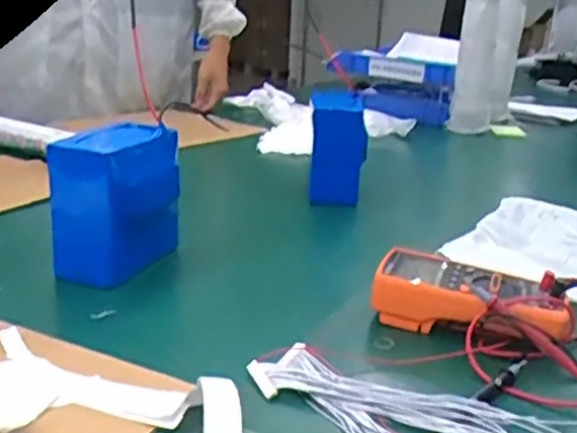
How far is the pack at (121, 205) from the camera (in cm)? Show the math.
Opposite edges: (113, 124), (113, 286)
Physical size ≈ 17.3 cm
Size in pixels = 286 - 124 = 162 px
Focal length ≈ 720 px
Distance from the camera = focal length · physical size / size in pixels = 720 · 17.3 / 162 = 76.9 cm
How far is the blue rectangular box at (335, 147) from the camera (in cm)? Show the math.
Opposite edges: (339, 89), (338, 206)
Physical size ≈ 16.9 cm
Size in pixels = √((339 - 338)² + (206 - 89)²) = 117 px
Distance from the camera = focal length · physical size / size in pixels = 720 · 16.9 / 117 = 104.0 cm
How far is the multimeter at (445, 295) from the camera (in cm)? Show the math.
Opposite edges: (372, 281), (575, 327)
Physical size ≈ 20.0 cm
Size in pixels = √((575 - 372)² + (327 - 281)²) = 208 px
Distance from the camera = focal length · physical size / size in pixels = 720 · 20.0 / 208 = 69.2 cm
